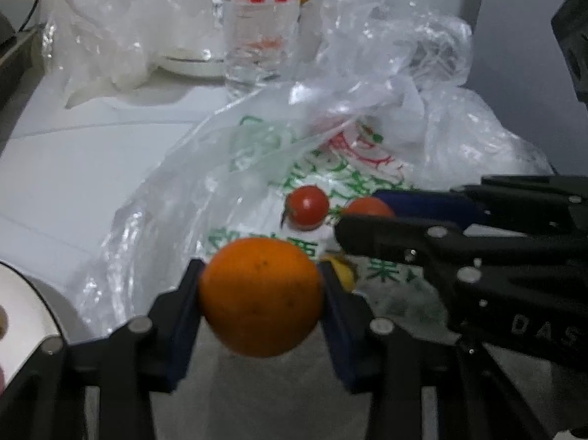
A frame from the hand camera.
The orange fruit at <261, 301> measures 4.0 centimetres across.
